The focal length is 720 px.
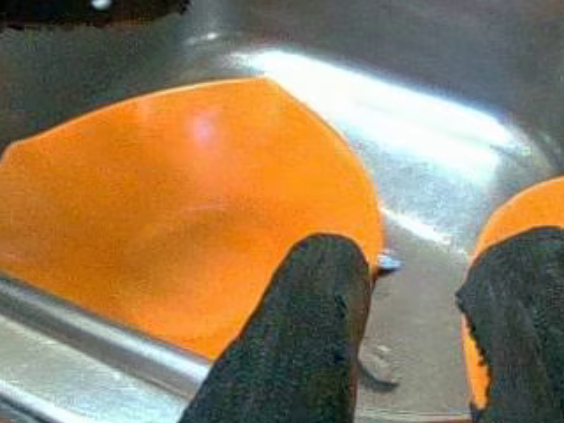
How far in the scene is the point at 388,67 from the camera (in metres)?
0.512

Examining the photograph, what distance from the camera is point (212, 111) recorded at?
1.273 ft

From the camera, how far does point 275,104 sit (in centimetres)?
39.0

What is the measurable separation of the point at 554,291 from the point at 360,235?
0.877 ft

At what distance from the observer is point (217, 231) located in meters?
0.389

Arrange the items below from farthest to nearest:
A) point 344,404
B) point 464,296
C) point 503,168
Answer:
point 503,168
point 464,296
point 344,404

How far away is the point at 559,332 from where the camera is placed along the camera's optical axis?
7.1cm

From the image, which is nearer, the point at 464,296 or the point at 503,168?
the point at 464,296

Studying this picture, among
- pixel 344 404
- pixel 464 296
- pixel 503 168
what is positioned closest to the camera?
pixel 344 404

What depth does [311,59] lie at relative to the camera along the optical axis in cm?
53.0

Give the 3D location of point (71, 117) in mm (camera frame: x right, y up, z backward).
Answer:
(-128, 58, -452)

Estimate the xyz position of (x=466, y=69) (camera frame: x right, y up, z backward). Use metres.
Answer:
(0.130, 0.099, -0.483)

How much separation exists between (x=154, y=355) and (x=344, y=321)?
0.104 metres

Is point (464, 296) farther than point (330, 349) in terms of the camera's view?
Yes

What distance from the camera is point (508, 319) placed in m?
0.079

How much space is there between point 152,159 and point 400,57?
21.1 centimetres

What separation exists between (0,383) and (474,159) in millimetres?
384

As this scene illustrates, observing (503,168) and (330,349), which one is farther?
(503,168)

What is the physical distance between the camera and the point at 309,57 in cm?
53.1

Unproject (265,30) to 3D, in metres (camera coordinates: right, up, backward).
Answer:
(-0.011, 0.134, -0.528)

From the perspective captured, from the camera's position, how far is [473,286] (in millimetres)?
96

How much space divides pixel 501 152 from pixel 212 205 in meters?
0.215

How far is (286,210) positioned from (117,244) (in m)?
0.086
